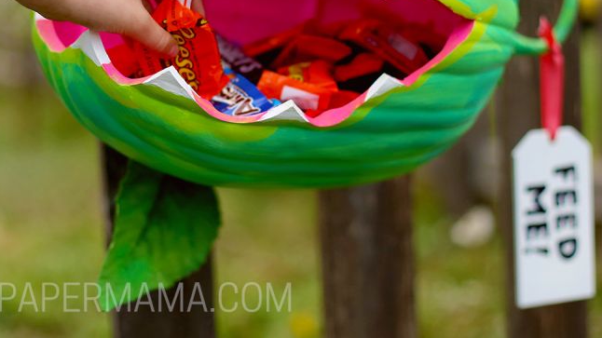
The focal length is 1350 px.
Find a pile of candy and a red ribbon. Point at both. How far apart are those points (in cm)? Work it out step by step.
Pile of candy: pixel (277, 60), depth ≈ 91.9 cm
Red ribbon: pixel (551, 80), depth ≈ 95.5 cm
Offset in the image plane ≈ 19.5 cm
Depth offset = 95.5 - 91.9 = 3.6 cm
Straight-line distance = sqrt(offset in the image plane^2 + depth offset^2) = sqrt(19.5^2 + 3.6^2) = 19.8 cm
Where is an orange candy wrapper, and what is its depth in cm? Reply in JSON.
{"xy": [189, 47], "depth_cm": 81.3}
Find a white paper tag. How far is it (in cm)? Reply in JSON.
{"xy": [554, 219], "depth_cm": 99.5}
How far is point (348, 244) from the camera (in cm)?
112.0
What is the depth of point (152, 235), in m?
0.867
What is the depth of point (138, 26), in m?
0.768
